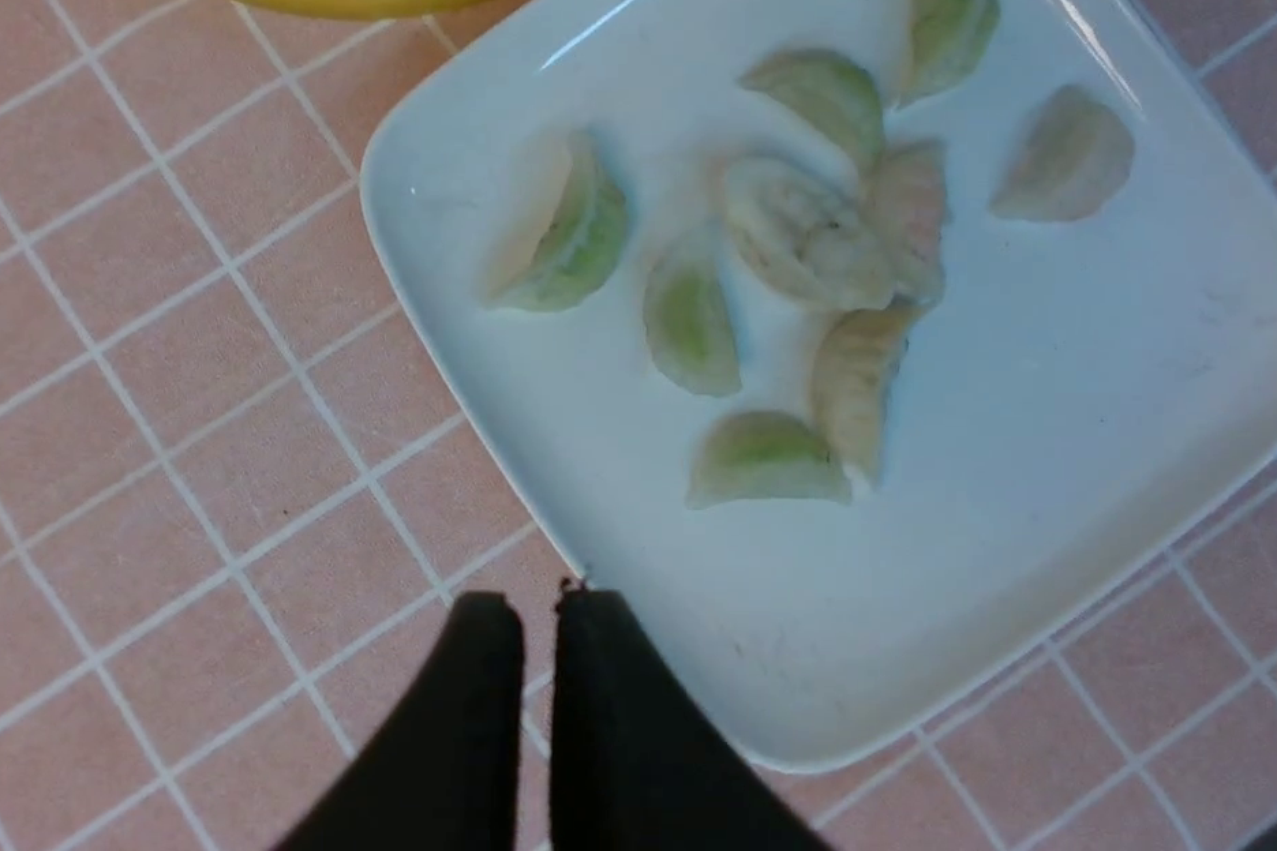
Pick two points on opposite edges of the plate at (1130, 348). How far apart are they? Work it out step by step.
Physical span ≈ 23.9 cm
Edges: (529, 507), (1161, 48)
Span in the image = √((1161 - 529)² + (507 - 48)²) = 781 px
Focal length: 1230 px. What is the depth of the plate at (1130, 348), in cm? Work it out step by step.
Depth = focal length · physical span / span in the image = 1230 · 23.9 / 781 = 37.6 cm
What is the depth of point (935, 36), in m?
0.374
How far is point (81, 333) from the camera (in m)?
0.372
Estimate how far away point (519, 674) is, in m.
0.096
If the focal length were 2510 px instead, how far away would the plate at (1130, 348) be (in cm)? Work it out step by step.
Depth = focal length · physical span / span in the image = 2510 · 23.9 / 781 = 76.8 cm
